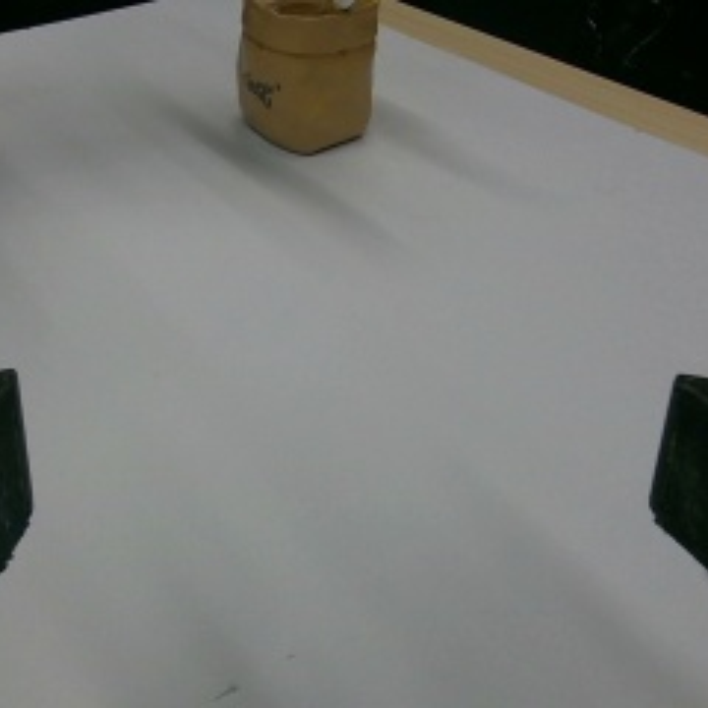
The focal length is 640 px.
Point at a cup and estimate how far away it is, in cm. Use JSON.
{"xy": [308, 72], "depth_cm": 33.3}
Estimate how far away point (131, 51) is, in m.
0.489
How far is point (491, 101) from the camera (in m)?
0.416
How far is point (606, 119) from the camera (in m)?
0.396
